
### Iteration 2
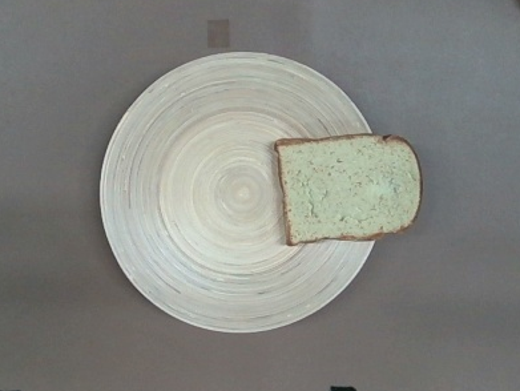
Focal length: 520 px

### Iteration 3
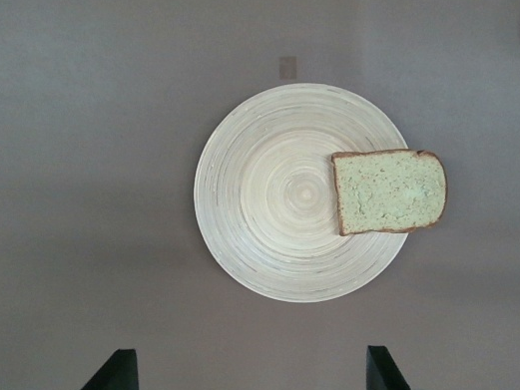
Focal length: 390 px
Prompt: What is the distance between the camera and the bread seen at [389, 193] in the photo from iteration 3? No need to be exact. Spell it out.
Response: five hundred two millimetres

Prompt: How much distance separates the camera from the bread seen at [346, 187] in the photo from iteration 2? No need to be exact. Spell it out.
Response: five hundred forty-three millimetres

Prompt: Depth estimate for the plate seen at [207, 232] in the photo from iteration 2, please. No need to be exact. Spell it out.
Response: five hundred seventy-seven millimetres

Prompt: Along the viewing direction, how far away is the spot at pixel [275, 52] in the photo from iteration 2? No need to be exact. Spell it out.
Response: five hundred seventy-two millimetres

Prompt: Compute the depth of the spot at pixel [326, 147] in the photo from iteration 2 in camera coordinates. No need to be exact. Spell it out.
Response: five hundred forty-two millimetres

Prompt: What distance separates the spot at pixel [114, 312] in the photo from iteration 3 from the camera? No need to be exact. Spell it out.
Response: six hundred one millimetres

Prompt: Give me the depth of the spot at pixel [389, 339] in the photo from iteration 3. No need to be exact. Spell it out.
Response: five hundred eighty-six millimetres

